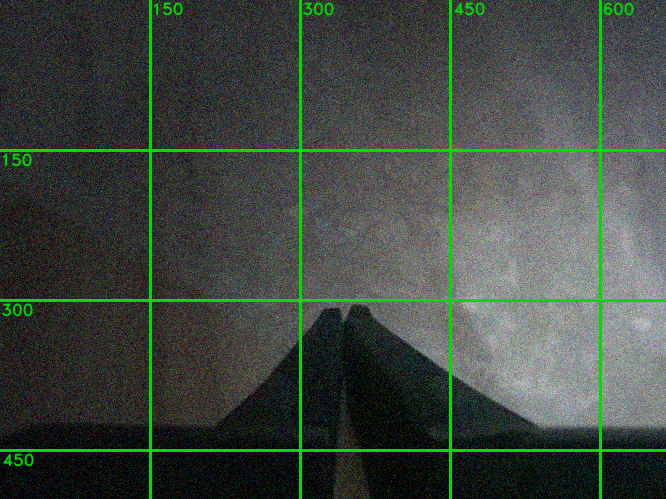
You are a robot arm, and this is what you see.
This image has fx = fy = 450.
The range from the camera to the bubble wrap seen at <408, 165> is 12.1cm.
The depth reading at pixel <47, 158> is 11.6cm.
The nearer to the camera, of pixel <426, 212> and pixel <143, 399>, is pixel <143, 399>.
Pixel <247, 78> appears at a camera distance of 12.9cm.
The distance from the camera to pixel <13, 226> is 10.8cm.
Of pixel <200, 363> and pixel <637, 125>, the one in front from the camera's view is pixel <200, 363>.
